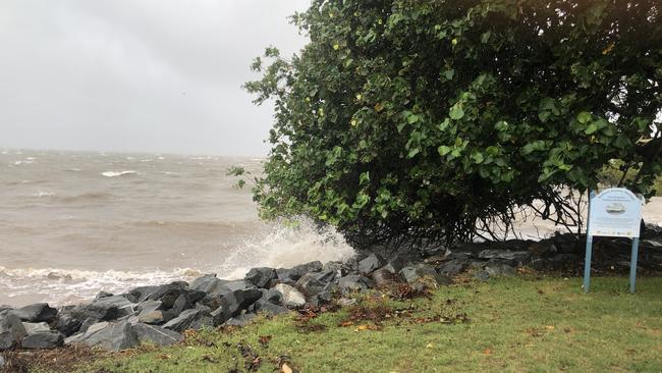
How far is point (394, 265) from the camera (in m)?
8.719
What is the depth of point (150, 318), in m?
6.789
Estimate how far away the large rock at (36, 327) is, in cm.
679.7
